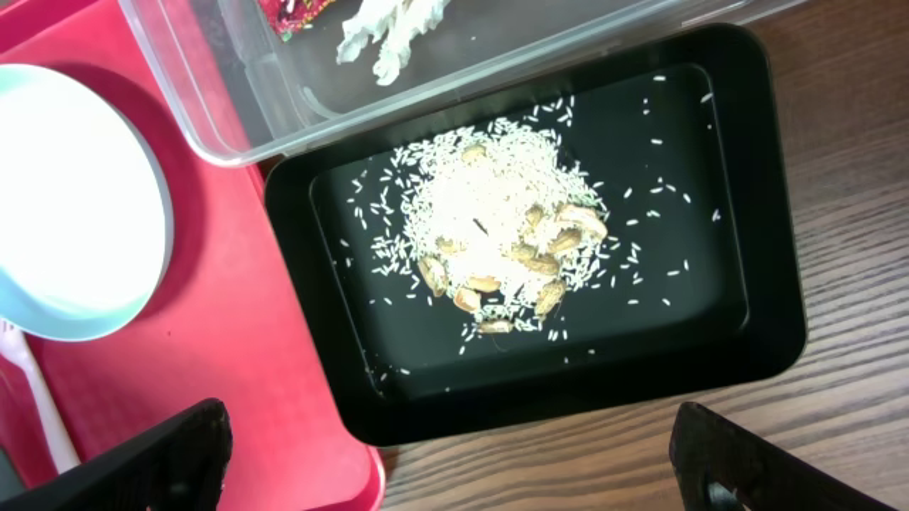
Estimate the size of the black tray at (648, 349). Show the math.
Actual size ≈ 27.1 cm
Edge pixels: (310, 328), (784, 187)
Size in the image = √((784 − 310)² + (328 − 187)²) = 495 px
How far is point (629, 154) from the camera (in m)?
0.26
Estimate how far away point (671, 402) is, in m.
0.29
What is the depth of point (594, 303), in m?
0.29
